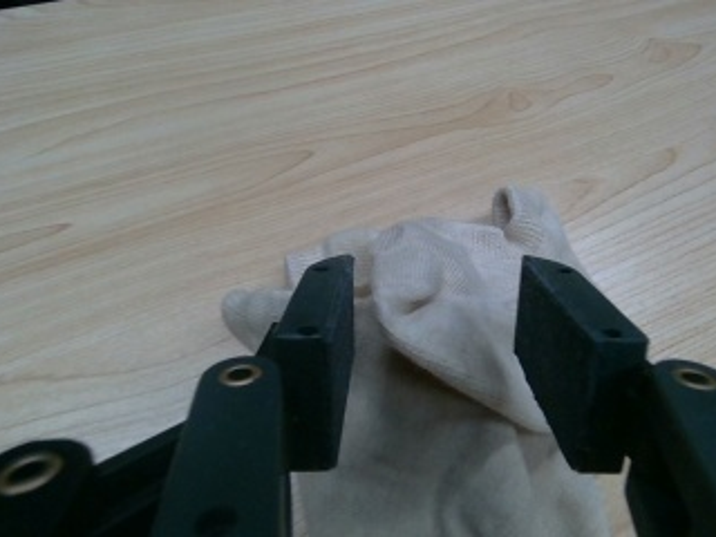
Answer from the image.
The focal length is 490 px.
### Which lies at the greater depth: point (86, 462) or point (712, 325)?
point (712, 325)

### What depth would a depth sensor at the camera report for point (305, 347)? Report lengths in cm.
7.5

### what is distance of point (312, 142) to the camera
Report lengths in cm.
22.1

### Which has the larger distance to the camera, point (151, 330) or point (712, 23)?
point (712, 23)

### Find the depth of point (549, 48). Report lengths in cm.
26.3

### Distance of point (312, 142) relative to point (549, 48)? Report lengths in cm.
14.9

